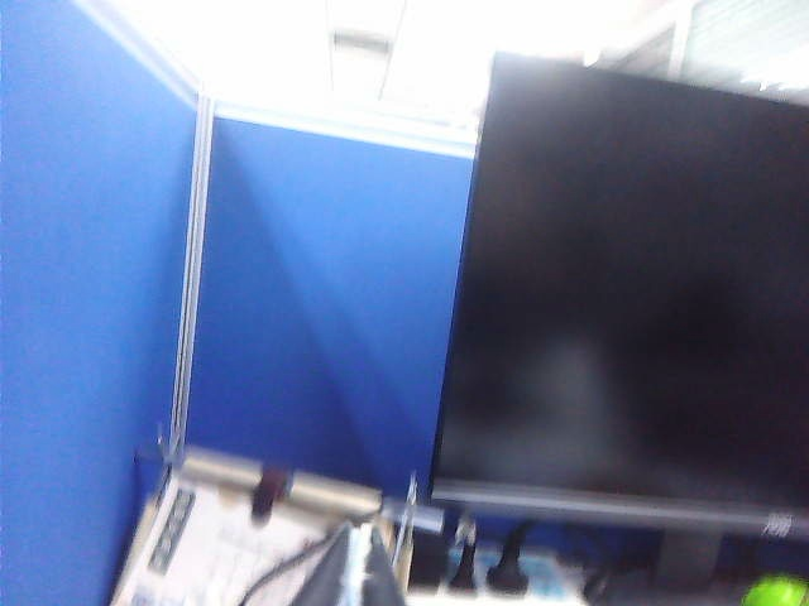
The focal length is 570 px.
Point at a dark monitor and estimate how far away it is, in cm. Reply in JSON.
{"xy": [631, 292], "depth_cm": 46.8}
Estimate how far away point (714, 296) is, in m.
0.477
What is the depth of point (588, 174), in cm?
45.2
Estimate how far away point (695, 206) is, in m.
0.465
